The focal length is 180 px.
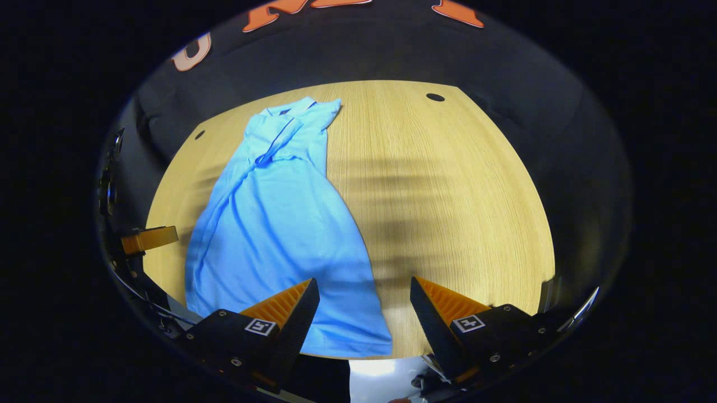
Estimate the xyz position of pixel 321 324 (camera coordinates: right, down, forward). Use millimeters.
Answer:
(-44, 156, 162)

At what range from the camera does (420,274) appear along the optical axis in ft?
0.624

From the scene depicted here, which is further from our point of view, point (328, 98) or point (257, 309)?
point (328, 98)

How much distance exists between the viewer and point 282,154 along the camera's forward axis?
0.930 ft

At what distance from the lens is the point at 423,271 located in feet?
0.627

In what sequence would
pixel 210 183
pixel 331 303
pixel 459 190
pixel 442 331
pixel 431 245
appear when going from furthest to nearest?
pixel 210 183
pixel 459 190
pixel 431 245
pixel 331 303
pixel 442 331

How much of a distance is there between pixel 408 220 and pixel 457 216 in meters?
0.072

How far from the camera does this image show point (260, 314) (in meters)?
0.078

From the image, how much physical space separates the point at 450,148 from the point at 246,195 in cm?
36.7

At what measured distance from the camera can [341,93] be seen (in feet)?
1.377

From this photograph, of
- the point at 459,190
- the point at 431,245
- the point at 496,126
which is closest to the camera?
the point at 431,245

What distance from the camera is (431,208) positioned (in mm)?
230

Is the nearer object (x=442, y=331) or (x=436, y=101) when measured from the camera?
(x=442, y=331)

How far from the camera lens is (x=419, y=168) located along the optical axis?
263 mm

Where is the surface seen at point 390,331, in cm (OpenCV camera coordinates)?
(3.6, 16.5, 15.9)

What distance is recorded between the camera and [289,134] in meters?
0.310

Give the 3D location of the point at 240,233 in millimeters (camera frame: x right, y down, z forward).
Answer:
(-178, 47, 222)

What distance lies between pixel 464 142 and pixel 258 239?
40.4 cm

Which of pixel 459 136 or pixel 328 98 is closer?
pixel 459 136

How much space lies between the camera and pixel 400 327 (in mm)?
160

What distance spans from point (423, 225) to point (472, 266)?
9.3 cm

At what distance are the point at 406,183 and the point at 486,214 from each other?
134mm

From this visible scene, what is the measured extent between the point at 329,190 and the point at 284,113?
32.3cm
